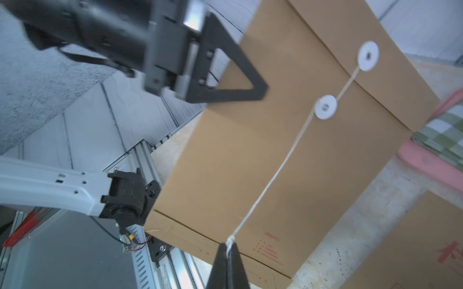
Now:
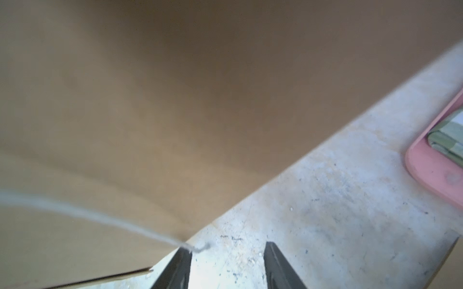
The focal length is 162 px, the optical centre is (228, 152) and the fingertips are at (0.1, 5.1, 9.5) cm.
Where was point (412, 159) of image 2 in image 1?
[401, 150]
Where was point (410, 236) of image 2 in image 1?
[397, 192]
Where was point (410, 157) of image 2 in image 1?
[400, 149]
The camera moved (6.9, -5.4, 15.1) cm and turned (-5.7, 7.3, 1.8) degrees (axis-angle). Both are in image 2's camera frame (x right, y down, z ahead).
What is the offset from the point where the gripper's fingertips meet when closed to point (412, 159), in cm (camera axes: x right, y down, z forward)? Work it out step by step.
In image 1: (401, 150)
Lens distortion: small
Without the rotation = (401, 150) rotated by (5.7, -7.3, -1.8) degrees = (363, 130)
Parallax in x = 363 − 412 = -49 px
Pixels from centre = 363 − 228 = 135 px
Depth = (focal length × move right − pixels from centre × move ahead) / parallax = (162 × 6.9 − 135 × 15.1) / (-49) = (1117.8 − 2038.5) / (-49) = -920.7 / (-49) = 18.8 cm
Right of the camera ≈ 21.4 cm
Down from the camera ≈ 0.6 cm
Offset = (right, down, depth) − fingertips = (21.4, 0.6, 18.8) − (0.1, 5.1, 9.5) = (21.3, -4.5, 9.3) cm
If I closed now, would that point be between the fingertips? no
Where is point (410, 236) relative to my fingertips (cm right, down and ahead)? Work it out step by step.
In image 1: (397, 192)
Lens distortion: small
Without the rotation = (397, 192) rotated by (5.7, -7.3, -1.8) degrees = (357, 167)
Parallax in y = 167 − 236 = -69 px
Pixels from centre = 167 − 152 = 15 px
Depth = (focal length × move down − pixels from centre × move ahead) / parallax = (162 × (-5.4) − 15 × 15.1) / (-69) = (-874.8 − 226.5) / (-69) = -1101.3 / (-69) = 16.0 cm
Right of the camera ≈ 18.0 cm
Down from the camera ≈ 7.6 cm
Offset = (right, down, depth) − fingertips = (18.0, 7.6, 16.0) − (0.1, 5.1, 9.5) = (17.9, 2.5, 6.5) cm
If I closed now, would that point be between the fingertips? no
